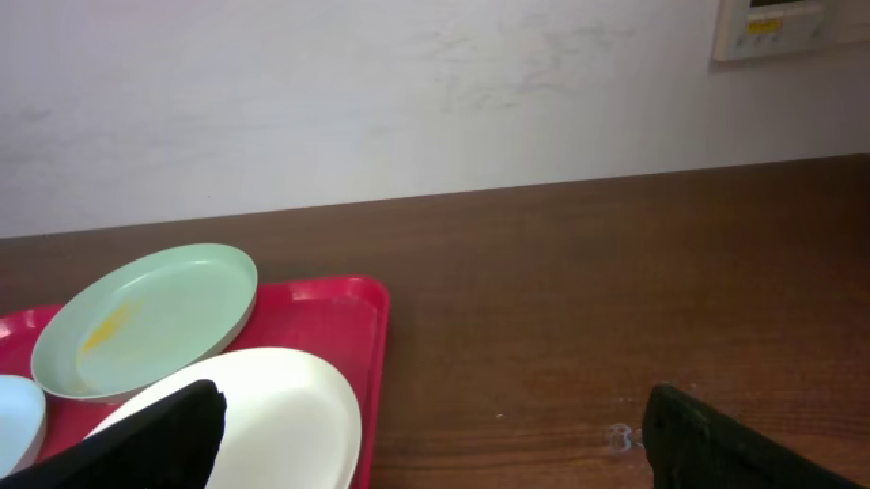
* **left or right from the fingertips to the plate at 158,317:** Left.
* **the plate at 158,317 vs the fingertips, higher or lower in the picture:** Higher.
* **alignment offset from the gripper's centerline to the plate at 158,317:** 10.3in left, 6.6in down.
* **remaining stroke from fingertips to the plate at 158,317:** 10.9in.
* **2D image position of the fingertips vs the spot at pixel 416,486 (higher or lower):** Higher.
